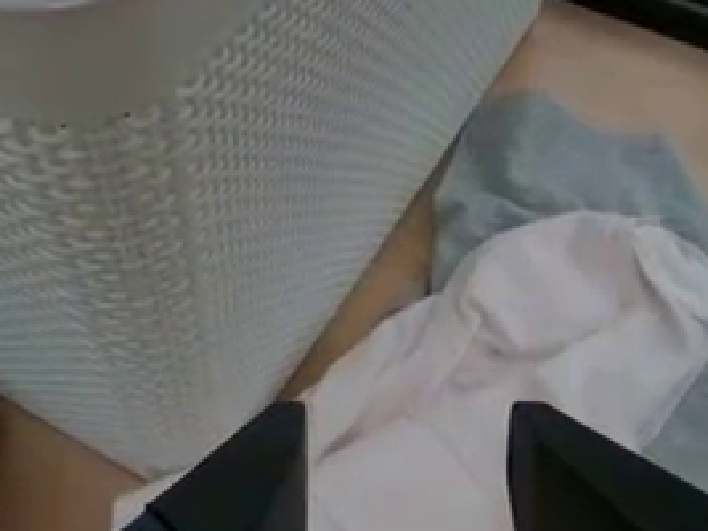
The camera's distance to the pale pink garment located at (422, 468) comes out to 27.1 cm.
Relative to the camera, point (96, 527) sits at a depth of 29.2 cm.
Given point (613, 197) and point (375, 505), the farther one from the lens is point (613, 197).
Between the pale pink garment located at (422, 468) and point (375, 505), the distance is 1.9 cm.
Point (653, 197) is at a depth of 38.4 cm.
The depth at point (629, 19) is 47.5 cm.
